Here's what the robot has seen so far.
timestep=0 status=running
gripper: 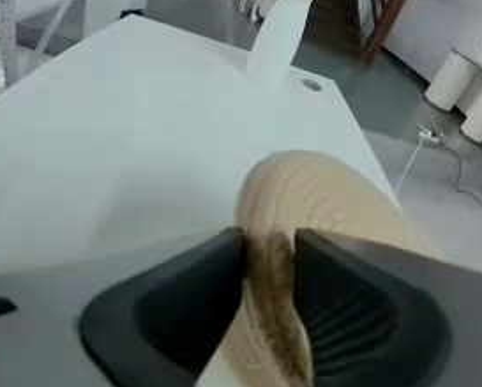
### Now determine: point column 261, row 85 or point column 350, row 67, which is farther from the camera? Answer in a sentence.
Point column 350, row 67 is further away.

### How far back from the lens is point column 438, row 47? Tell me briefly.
Estimated at 2.78 m.

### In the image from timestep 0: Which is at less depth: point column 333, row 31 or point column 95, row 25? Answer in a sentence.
Pretty sure it's point column 95, row 25.

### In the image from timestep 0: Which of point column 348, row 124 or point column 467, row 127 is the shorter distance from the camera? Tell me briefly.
Looks like point column 348, row 124.

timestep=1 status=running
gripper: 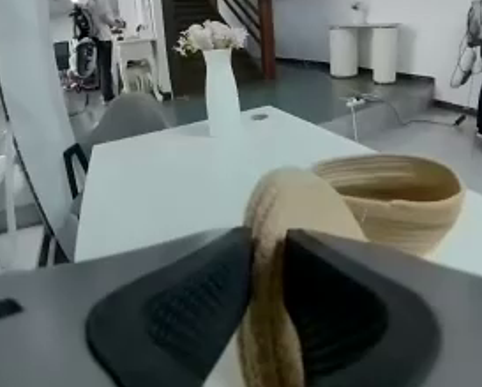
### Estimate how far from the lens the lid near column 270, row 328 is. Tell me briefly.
0.12 m from the camera.

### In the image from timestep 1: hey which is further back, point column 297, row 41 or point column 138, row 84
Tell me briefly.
Looks like point column 297, row 41.

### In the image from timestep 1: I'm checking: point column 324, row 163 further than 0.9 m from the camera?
no

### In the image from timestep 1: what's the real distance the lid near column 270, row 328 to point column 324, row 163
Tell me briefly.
0.30 m

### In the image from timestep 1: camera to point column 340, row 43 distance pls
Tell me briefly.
Looks like 2.99 m.

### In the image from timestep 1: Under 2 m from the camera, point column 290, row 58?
no

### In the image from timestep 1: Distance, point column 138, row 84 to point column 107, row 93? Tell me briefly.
Around 0.57 m.

